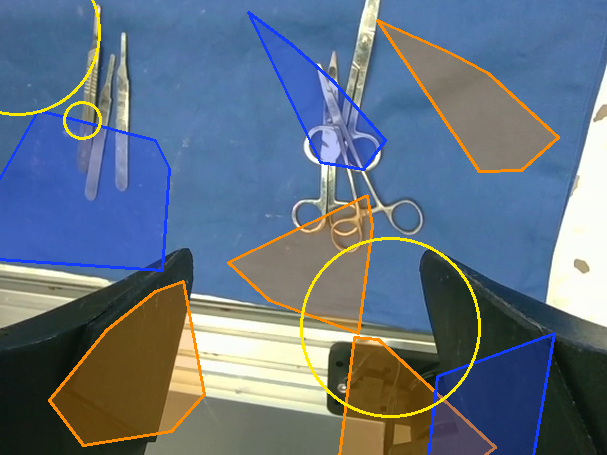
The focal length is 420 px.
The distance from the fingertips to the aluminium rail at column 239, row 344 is 26.1 cm.
